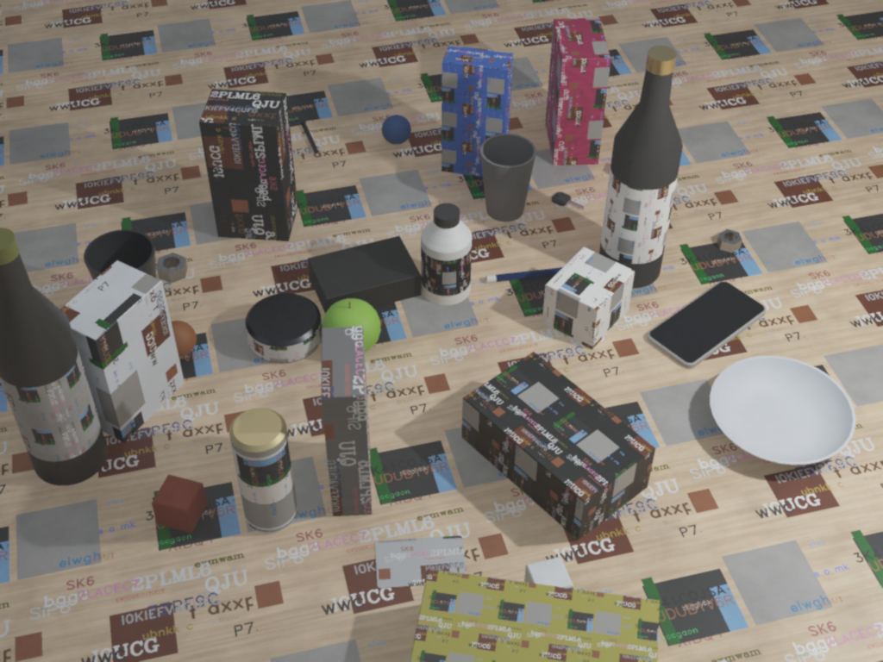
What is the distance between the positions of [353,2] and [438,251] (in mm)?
696

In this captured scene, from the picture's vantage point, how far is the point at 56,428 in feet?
3.876

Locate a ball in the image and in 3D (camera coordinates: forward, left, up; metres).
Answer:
(396, 129), at (1.620, 0.060, 0.268)

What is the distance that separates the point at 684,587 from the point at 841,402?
0.291 m

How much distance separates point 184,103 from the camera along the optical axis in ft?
5.626

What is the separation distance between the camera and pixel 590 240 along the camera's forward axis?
151.3cm

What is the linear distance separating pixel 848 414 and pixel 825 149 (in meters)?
0.501

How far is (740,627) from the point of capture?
1131 mm

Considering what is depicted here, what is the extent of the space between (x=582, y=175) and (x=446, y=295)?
1.003ft

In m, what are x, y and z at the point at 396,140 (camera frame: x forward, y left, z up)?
(1.629, 0.061, 0.255)

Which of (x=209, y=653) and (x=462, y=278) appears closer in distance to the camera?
(x=209, y=653)

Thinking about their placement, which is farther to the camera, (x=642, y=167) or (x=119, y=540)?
(x=642, y=167)

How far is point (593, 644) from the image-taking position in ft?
3.454

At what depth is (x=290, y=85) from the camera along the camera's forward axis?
5.727ft

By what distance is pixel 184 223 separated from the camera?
1.532m

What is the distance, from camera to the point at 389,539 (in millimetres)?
1199

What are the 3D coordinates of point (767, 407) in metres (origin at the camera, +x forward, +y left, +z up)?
(1.316, -0.352, -0.083)
